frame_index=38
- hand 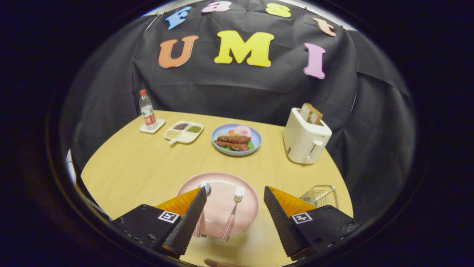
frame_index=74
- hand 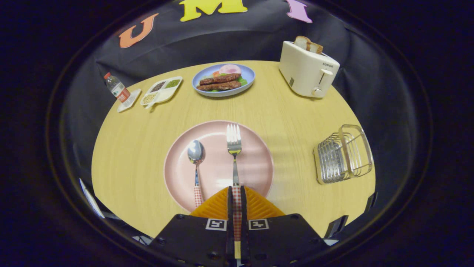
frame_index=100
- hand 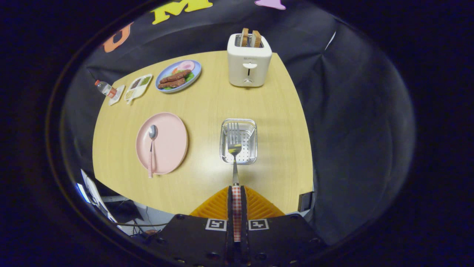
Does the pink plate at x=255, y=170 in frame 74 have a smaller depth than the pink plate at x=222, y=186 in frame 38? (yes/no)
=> Yes
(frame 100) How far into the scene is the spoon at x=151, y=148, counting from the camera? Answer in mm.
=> About 301 mm
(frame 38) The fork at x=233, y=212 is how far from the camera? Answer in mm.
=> About 228 mm
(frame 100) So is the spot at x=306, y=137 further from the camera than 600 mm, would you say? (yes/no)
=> No
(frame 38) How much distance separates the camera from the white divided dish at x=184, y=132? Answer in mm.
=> About 472 mm
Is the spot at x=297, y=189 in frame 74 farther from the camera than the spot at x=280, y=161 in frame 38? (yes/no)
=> No
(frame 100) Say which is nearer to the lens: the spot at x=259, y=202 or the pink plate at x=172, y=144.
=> The spot at x=259, y=202
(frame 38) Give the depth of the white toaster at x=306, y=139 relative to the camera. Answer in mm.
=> About 340 mm
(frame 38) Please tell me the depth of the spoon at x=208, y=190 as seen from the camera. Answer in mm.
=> About 267 mm
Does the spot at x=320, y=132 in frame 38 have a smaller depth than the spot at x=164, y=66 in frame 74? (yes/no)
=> Yes
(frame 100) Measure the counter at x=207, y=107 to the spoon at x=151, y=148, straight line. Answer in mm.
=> About 239 mm
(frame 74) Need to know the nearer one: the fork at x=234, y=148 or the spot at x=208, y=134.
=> The fork at x=234, y=148
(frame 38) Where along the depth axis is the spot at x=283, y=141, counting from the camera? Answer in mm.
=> About 527 mm
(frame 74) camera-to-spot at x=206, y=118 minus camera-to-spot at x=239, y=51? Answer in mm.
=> About -193 mm
